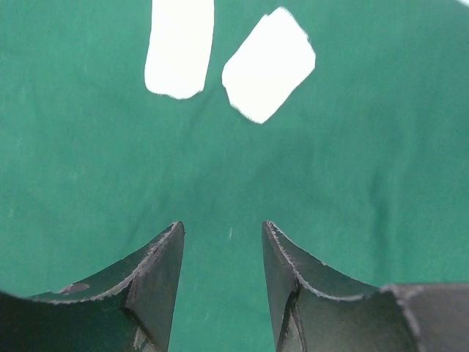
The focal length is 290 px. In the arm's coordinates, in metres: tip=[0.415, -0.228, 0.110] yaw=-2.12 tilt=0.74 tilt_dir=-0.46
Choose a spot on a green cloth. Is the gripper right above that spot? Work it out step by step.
Green cloth: pixel (357, 168)
Going straight down, the gripper lands at: (235, 196)
Offset right in the picture ≈ 0.098 m
Offset up in the picture ≈ 0.025 m
Picture right, in the arm's axes = (cos(yaw), sin(yaw)) = (cos(-2.12), sin(-2.12)) = (-0.522, -0.853)
Picture up, in the arm's axes = (-sin(yaw), cos(yaw)) = (0.853, -0.522)
Move = offset right · picture right + offset up · picture up = 0.098 · (-0.522, -0.853) + 0.025 · (0.853, -0.522) = (-0.030, -0.097) m
New position = tip + move = (0.415, -0.228) + (-0.030, -0.097) = (0.385, -0.325) m
Distance to move = √((-0.030)² + (-0.097)²) = 0.102 m
Lined up (within 0.02 m)? 0.102 ≥ 0.02, so no
